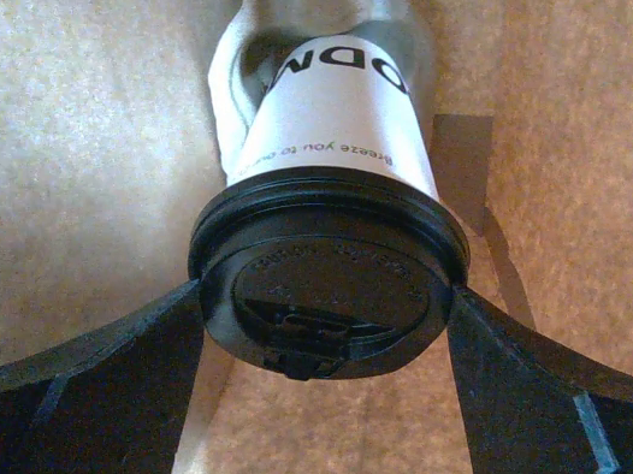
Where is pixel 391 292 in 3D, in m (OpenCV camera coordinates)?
(0.021, 0.015, 0.130)

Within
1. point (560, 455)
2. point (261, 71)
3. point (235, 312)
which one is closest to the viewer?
point (560, 455)

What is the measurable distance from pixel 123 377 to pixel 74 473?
20 millimetres

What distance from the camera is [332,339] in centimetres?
14.8

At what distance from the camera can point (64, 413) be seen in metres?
0.07

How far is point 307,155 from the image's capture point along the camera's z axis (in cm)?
13.8

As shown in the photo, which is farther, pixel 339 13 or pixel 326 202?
pixel 339 13

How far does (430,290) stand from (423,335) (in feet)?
0.07

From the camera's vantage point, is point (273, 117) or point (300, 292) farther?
point (273, 117)

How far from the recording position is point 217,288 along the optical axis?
0.442 ft

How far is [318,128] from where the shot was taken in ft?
0.49

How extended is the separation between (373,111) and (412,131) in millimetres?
19

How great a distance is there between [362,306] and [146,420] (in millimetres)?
63

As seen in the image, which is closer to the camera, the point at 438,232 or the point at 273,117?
the point at 438,232

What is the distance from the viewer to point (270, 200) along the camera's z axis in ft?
0.41

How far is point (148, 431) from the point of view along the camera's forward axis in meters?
0.11

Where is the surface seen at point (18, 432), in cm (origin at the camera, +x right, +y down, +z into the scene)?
(-4.0, 2.6, 6.6)

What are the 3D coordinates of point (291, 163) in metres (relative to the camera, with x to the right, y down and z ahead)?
(-0.007, -0.021, 0.137)

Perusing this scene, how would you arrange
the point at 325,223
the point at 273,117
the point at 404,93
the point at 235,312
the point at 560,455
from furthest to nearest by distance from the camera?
the point at 404,93 > the point at 273,117 > the point at 235,312 > the point at 325,223 > the point at 560,455

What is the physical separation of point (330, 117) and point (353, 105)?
0.038 ft

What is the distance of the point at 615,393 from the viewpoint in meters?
0.06

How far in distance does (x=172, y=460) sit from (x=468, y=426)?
0.07 meters

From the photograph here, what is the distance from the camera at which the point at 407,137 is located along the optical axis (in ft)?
0.54
